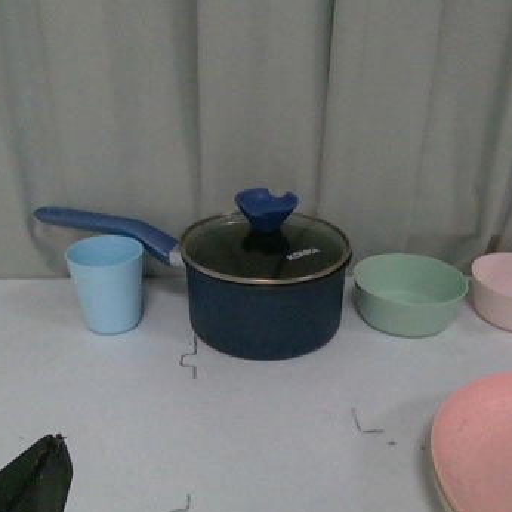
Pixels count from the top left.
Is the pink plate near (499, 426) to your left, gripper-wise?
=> no
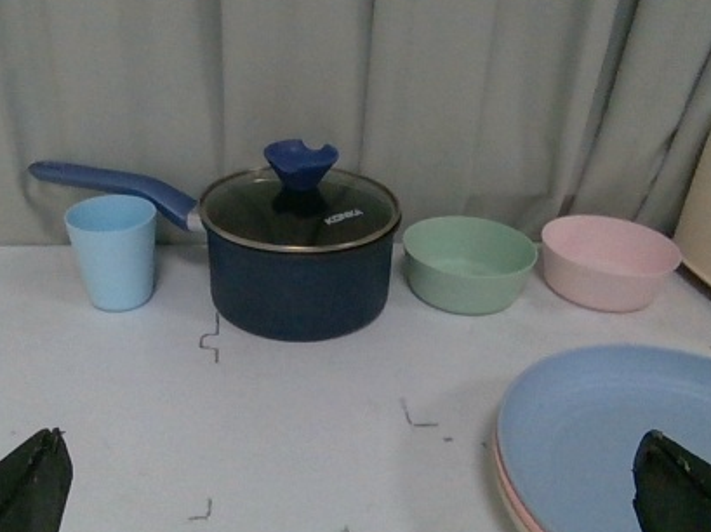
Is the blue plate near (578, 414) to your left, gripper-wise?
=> no
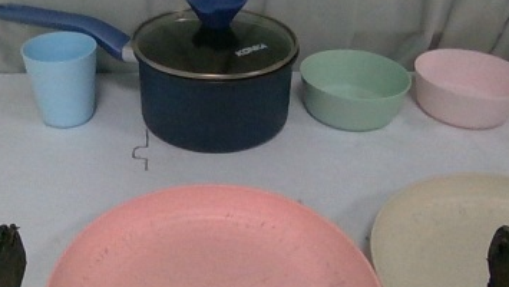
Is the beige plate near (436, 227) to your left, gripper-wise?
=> no
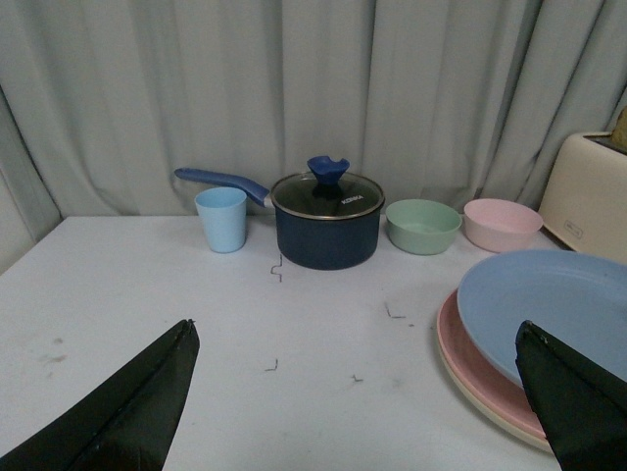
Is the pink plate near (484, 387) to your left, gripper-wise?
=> no
